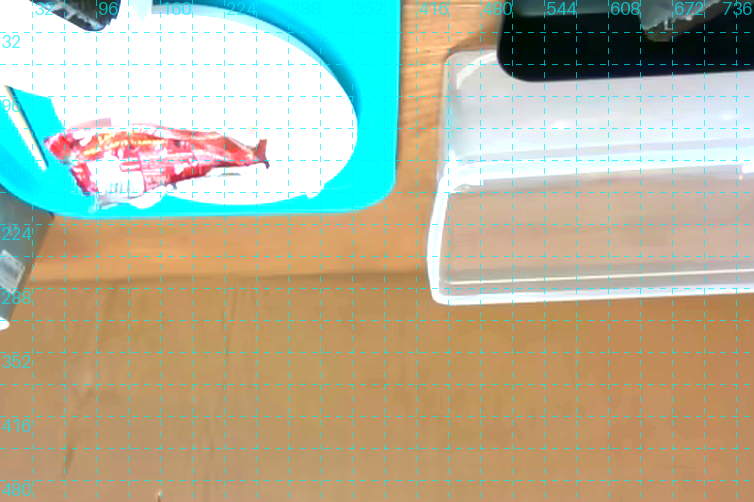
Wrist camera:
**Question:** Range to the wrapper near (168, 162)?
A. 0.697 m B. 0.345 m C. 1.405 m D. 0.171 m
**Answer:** B

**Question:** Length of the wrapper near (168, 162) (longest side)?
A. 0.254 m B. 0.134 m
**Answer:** B

